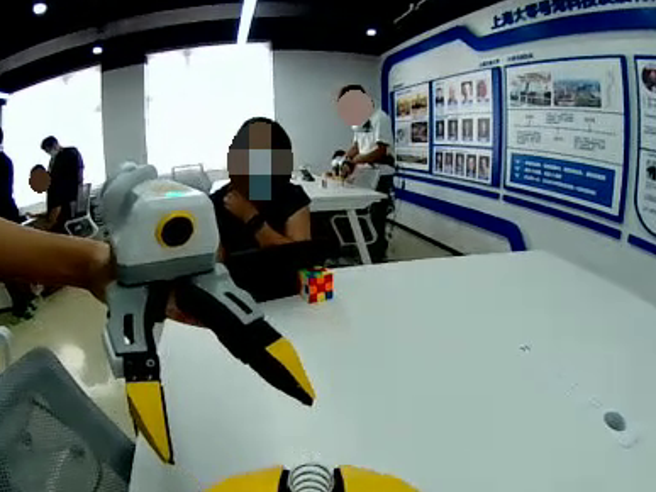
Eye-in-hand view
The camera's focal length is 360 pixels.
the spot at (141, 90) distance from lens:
3.96 m
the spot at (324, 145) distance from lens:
4.78 m
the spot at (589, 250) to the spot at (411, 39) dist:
3.18 m
